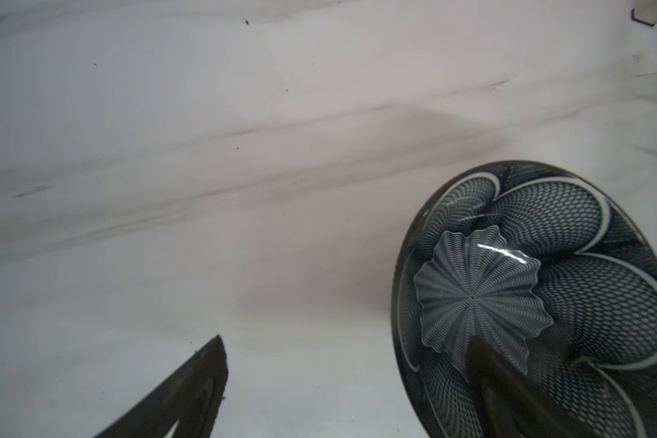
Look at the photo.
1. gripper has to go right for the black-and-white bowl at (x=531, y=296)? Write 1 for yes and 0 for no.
1
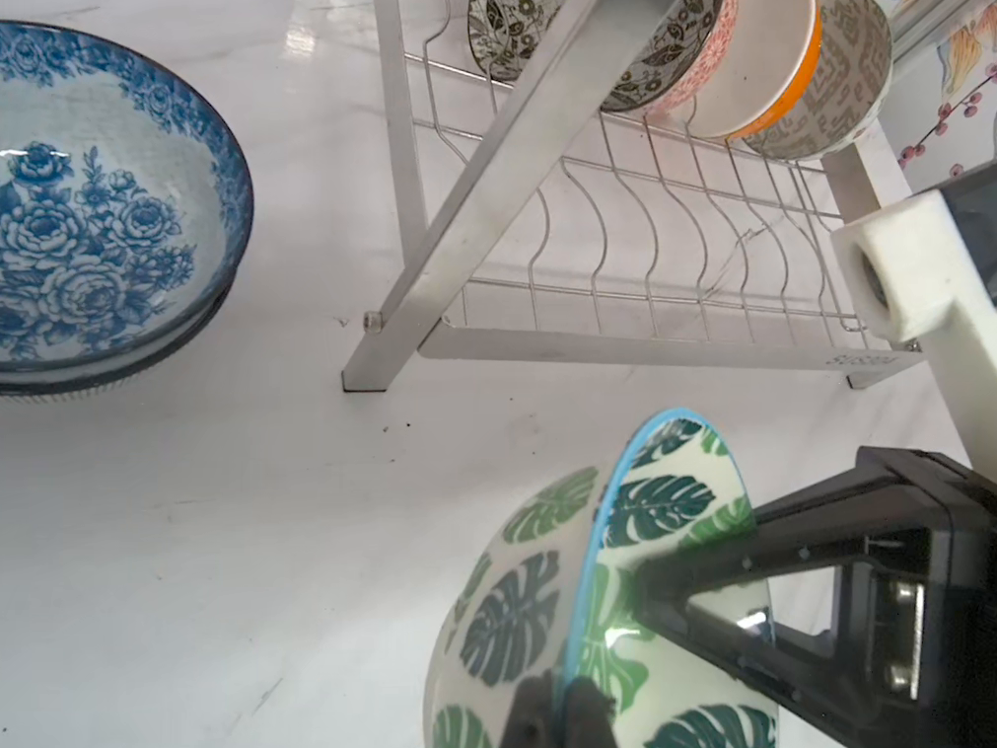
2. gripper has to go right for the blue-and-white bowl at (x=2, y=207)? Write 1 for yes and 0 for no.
0
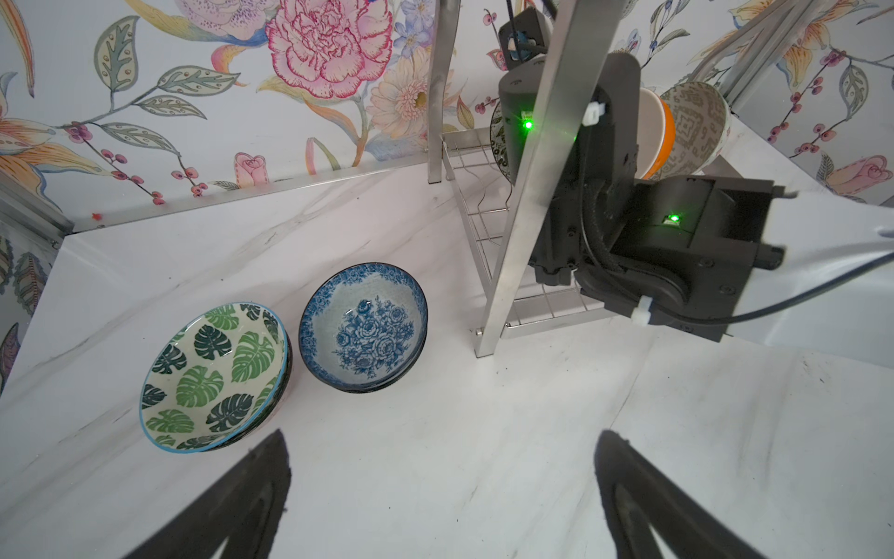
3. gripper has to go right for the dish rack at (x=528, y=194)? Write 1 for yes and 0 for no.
1
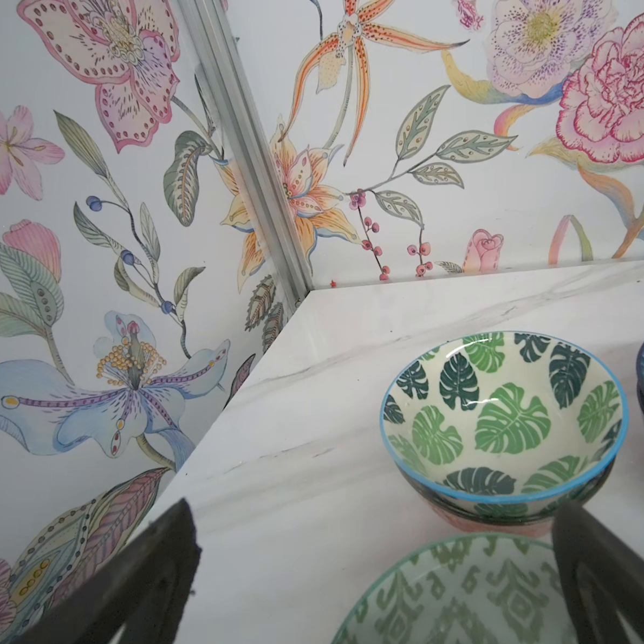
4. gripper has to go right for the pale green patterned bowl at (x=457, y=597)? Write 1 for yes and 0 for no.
1
